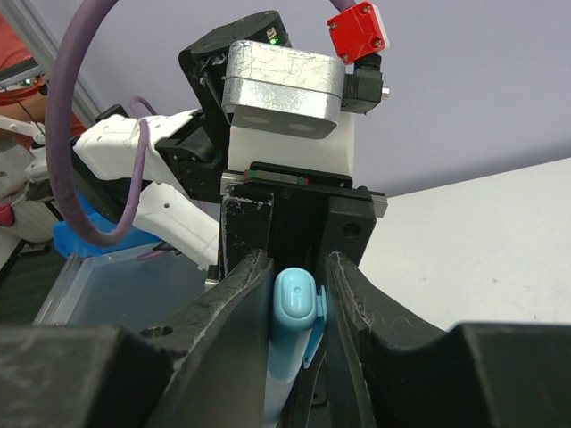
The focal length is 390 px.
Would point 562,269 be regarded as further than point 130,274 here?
No

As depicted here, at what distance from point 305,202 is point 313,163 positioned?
1.9 cm

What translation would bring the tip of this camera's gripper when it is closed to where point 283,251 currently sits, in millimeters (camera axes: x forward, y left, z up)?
(36, 6, 0)

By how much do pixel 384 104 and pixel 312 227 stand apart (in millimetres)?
511

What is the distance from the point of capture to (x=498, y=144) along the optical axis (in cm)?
67.8

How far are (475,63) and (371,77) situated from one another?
539 mm

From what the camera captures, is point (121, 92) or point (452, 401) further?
point (121, 92)

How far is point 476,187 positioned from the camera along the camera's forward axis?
681 mm

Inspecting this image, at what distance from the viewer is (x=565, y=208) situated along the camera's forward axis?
59.0 centimetres

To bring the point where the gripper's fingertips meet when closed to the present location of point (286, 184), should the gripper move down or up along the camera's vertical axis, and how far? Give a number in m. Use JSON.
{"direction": "up", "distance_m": 0.031}

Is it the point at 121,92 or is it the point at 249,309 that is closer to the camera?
the point at 249,309

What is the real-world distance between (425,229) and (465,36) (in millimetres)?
307

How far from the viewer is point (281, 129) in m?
0.16

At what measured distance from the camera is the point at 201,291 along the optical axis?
70.5cm

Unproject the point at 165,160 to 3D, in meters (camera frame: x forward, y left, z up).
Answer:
(0.324, 0.098, 0.044)

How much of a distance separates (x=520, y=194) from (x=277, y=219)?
2.016ft

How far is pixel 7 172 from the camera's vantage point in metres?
2.09

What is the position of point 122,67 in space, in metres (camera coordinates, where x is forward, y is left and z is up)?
(0.585, 0.241, 0.218)

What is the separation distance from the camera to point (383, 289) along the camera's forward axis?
59.0 centimetres

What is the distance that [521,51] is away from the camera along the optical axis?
56.7cm

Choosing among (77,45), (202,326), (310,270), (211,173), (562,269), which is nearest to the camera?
(202,326)

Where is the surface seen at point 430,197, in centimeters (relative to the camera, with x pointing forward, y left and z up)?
(69.9, -26.7, 3.0)

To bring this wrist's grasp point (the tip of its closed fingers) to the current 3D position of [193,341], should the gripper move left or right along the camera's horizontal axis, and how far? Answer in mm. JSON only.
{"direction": "left", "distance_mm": 21}

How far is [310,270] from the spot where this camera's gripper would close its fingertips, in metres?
0.04

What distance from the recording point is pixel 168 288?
73.7 cm

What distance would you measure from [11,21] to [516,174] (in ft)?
2.65

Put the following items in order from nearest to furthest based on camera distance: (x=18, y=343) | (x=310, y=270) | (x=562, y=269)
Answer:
(x=18, y=343) < (x=310, y=270) < (x=562, y=269)
